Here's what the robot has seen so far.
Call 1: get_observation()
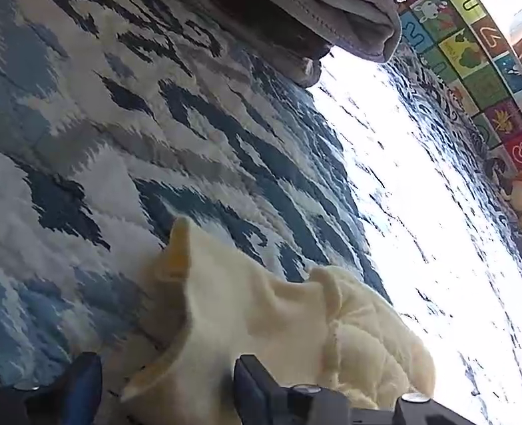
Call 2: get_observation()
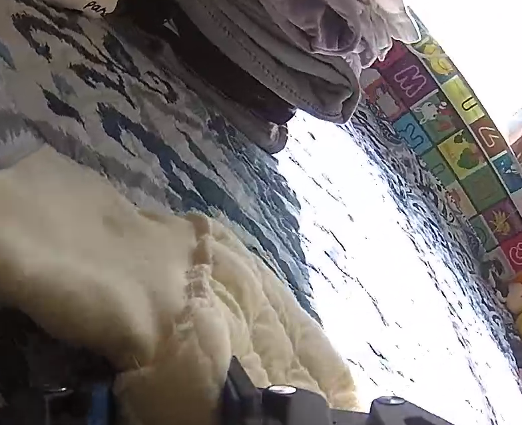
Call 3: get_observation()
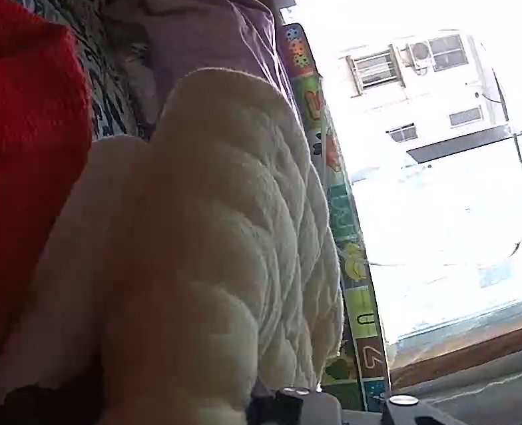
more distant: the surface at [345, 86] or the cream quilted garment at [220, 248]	the surface at [345, 86]
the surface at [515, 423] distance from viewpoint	161.5 cm
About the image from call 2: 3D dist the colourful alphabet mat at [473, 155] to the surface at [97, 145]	180.5 cm
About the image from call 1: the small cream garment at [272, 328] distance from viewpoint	18.3 cm
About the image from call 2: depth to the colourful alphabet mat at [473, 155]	180.5 cm
